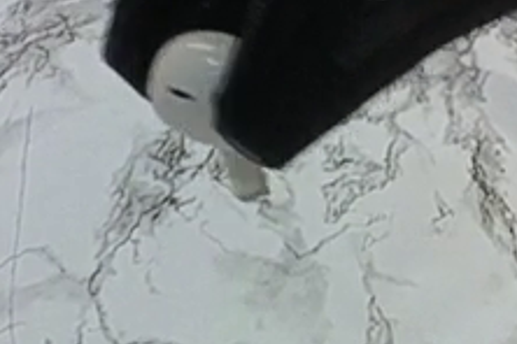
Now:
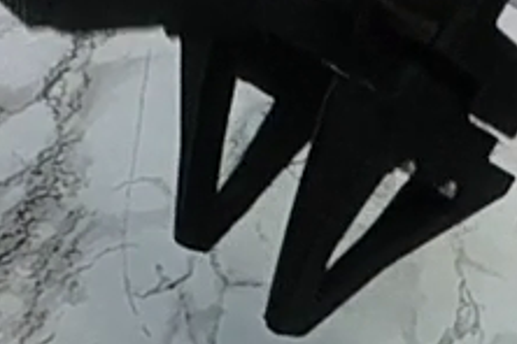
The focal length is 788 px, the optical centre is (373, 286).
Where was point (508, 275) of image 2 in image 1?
[423, 282]
